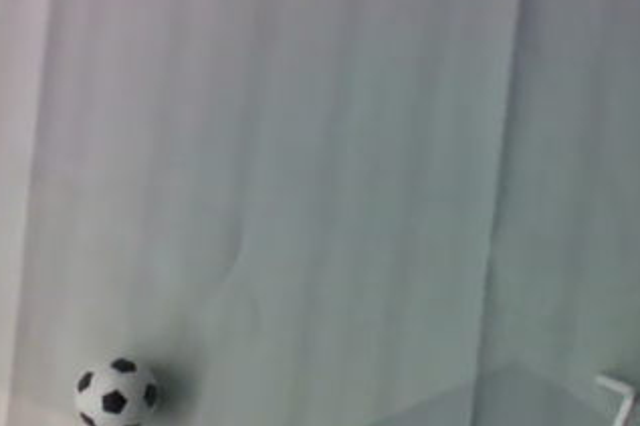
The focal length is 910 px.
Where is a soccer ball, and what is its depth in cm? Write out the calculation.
Location: (114, 386)
Endpoints: (80, 413), (157, 382)
Apparent size = sqrt((157 - 80)**2 + (413 - 382)**2) = 83 px
Real size ~ 3.5 cm
Depth = focal length * real size / apparent size = 910 * 3.5 / 83 = 38.4 cm
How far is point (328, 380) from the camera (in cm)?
42.7
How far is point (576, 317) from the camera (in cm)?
42.8
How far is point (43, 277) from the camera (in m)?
0.43
